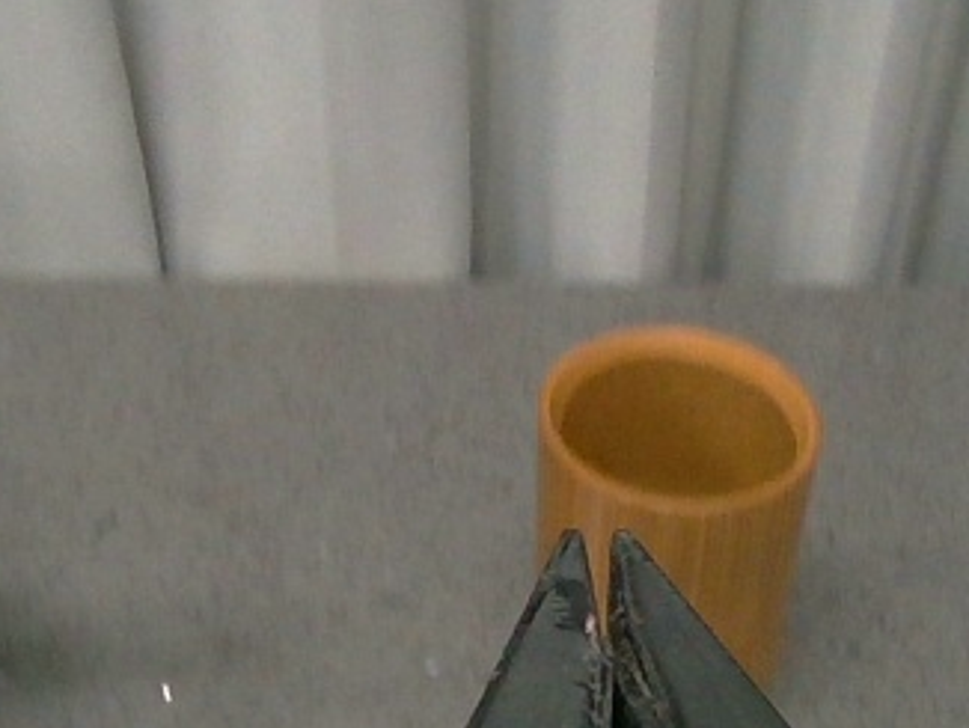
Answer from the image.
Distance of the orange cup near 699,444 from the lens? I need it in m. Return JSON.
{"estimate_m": 0.395}
